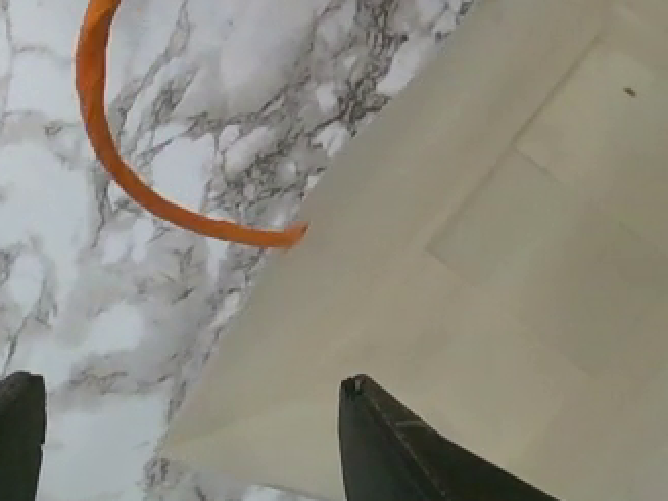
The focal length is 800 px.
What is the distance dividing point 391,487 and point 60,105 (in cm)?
45.1

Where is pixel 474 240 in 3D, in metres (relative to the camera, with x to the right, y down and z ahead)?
(0.075, -0.005, 0.447)

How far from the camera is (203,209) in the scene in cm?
47.8

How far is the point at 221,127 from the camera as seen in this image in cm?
47.6

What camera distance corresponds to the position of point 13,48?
0.505 meters

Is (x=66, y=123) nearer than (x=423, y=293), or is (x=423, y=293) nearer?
(x=423, y=293)

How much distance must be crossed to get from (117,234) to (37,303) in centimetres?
7.3

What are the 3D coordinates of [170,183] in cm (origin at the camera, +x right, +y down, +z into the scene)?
(-10.0, -4.1, 48.2)

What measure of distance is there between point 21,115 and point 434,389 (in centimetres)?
31.0

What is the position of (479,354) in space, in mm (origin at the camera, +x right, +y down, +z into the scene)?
(77, 57, 446)

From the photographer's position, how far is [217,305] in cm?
47.6

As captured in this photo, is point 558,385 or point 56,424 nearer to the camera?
point 558,385

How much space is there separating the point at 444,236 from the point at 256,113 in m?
0.129

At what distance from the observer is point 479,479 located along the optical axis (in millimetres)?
97

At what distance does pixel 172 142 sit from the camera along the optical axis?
0.482 m

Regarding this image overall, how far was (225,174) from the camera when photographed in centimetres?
47.6

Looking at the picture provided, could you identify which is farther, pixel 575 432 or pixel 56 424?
pixel 56 424

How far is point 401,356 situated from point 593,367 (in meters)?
0.099

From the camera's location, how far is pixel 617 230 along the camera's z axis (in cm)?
43.4

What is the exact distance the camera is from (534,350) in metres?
0.441
